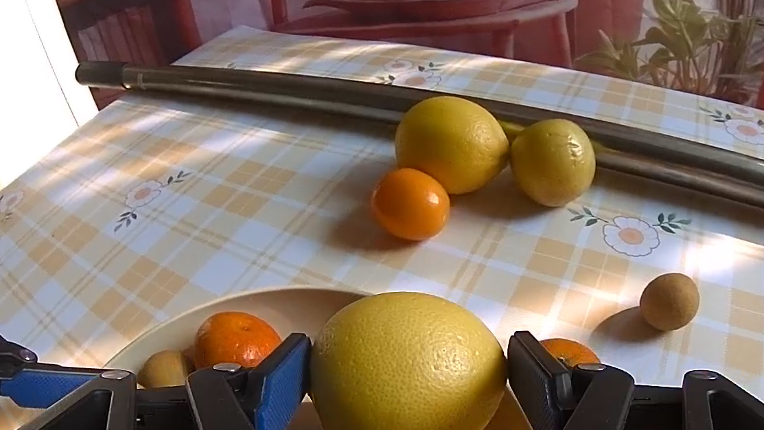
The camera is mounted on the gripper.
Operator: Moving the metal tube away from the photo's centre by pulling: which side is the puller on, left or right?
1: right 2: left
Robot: 1: right
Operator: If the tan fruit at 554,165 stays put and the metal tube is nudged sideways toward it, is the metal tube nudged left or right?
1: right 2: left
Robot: 2: left
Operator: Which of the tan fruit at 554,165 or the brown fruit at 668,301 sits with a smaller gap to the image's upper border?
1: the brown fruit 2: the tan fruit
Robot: 2: the tan fruit
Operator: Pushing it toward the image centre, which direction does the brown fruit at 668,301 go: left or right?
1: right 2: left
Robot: 2: left
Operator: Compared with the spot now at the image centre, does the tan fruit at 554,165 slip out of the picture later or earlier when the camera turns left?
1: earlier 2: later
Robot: 1: earlier
